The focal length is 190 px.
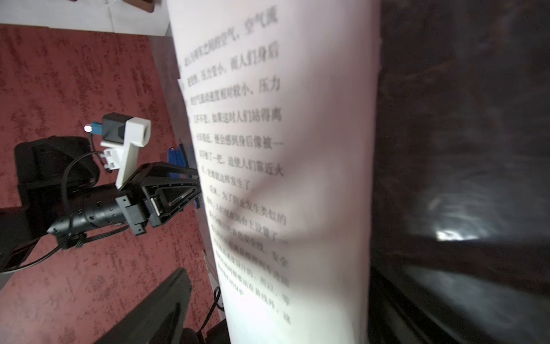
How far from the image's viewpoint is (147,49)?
58.5 cm

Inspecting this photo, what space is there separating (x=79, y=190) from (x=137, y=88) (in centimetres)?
41.3

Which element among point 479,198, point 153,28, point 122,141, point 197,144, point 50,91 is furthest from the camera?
point 50,91

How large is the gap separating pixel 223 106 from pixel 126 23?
357 mm

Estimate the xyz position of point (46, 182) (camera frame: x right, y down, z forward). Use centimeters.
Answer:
(-30.0, 1.7, 25.7)

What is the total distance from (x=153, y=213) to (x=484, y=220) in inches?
12.50

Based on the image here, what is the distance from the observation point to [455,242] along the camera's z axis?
0.072 m

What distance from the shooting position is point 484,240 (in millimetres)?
65

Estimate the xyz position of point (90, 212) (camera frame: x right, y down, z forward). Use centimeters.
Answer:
(-24.9, 5.5, 26.5)

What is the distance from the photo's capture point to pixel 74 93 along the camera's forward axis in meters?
0.504

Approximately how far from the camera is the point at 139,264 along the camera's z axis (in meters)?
0.563

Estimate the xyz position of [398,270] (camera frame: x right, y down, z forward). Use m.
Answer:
(0.061, 0.045, 0.093)

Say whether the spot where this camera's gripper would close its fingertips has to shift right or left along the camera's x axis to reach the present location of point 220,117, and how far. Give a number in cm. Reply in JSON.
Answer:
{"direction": "left", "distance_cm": 1.9}

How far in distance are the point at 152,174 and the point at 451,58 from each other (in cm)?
33.7

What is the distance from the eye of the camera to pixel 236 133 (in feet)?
0.220

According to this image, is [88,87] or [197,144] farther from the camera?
[88,87]

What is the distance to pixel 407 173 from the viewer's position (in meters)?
0.079

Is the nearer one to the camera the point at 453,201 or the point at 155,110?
the point at 453,201

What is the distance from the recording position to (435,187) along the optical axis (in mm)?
73

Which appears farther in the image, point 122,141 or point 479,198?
point 122,141

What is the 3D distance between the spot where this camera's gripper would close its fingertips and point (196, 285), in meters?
0.683

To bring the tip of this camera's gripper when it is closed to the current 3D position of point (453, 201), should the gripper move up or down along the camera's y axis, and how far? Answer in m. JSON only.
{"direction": "up", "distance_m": 0.040}

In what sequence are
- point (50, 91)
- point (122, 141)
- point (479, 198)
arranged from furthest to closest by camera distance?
point (50, 91) > point (122, 141) > point (479, 198)

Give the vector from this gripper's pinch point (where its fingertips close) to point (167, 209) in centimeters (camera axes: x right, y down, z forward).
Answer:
(-15.4, 0.5, 18.8)

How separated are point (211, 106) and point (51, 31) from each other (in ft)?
2.380

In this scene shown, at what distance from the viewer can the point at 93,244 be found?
20.10 inches

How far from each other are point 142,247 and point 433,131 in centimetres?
70.2
